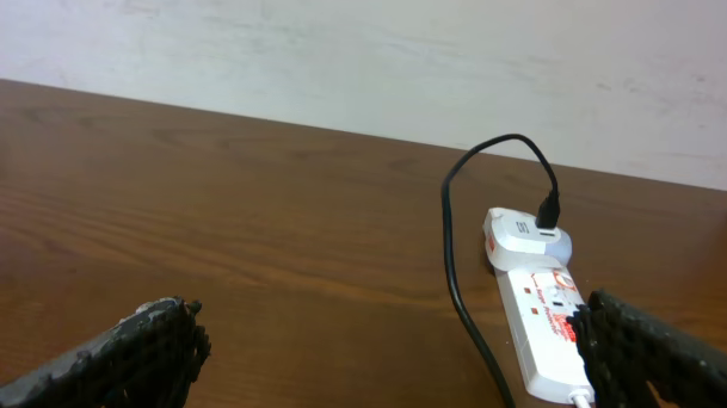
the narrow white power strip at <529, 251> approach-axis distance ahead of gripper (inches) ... 9
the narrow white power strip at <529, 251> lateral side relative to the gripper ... right
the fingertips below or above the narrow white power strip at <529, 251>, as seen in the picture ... below
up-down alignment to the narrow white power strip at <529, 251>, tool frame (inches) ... down: 5
